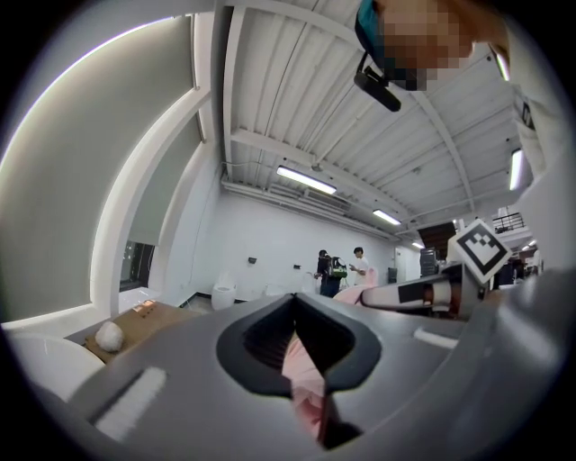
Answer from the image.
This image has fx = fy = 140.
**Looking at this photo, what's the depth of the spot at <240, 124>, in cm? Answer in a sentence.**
The range from the camera to the spot at <240, 124> is 163.9 centimetres.

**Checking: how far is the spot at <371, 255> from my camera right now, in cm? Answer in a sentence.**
In this image, the depth of the spot at <371, 255> is roughly 413.6 centimetres.

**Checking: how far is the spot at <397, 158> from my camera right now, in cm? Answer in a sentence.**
Along the camera's viewing axis, the spot at <397, 158> is 168.8 centimetres out.

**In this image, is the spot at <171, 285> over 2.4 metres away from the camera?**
nope

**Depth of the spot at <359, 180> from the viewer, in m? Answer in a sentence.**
The depth of the spot at <359, 180> is 2.325 metres.

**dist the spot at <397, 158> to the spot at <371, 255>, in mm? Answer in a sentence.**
Measured point to point, the spot at <397, 158> and the spot at <371, 255> are 3331 millimetres apart.

